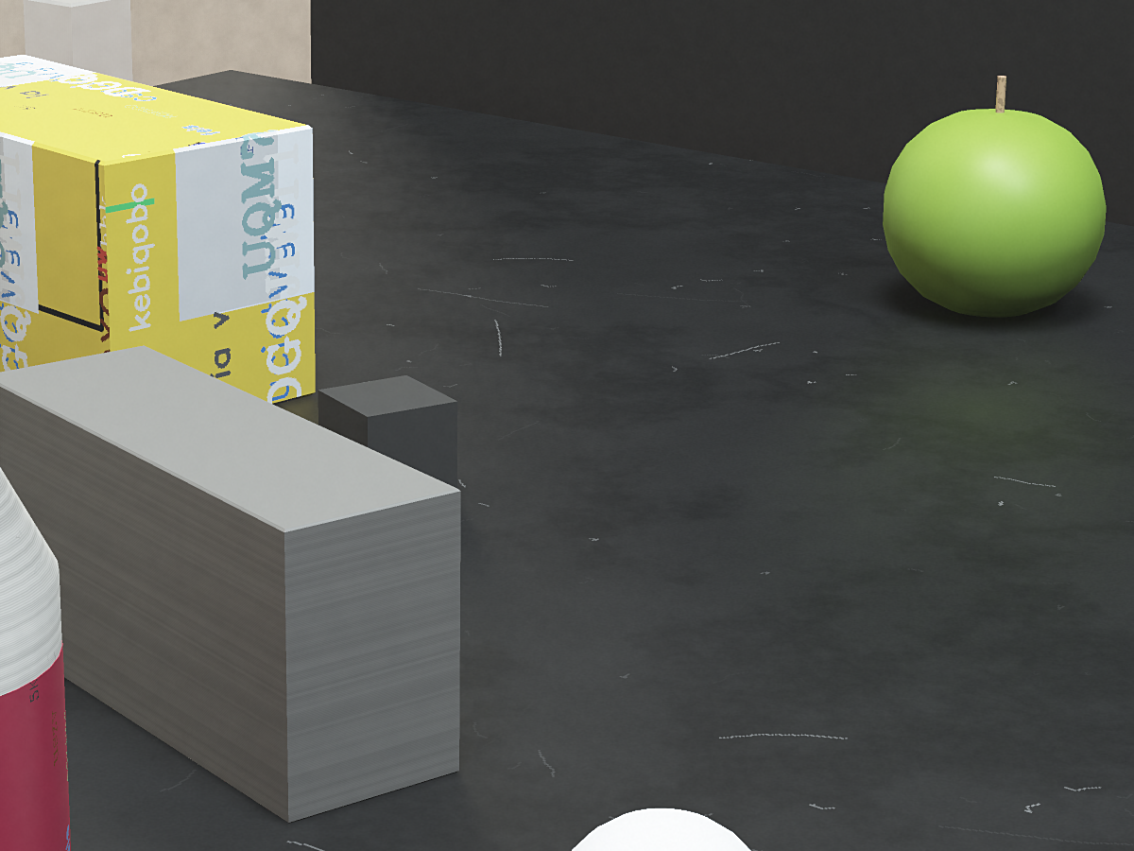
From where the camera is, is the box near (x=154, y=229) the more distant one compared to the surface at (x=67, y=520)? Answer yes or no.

Yes.

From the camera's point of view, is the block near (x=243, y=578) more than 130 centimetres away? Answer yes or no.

No.

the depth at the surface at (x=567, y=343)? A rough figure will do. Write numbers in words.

Eighty centimetres.

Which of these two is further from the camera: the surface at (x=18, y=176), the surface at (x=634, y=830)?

The surface at (x=18, y=176).

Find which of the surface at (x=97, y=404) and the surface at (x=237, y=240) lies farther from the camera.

The surface at (x=237, y=240).

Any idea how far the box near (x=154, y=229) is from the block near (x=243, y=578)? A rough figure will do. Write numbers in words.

Twenty-one centimetres.

